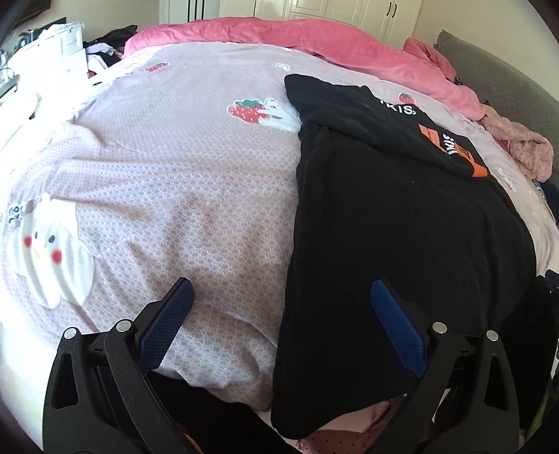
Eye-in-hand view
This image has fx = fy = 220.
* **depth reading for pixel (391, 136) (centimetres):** 22.5
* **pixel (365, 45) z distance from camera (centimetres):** 44.7
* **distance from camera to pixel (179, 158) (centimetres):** 16.4
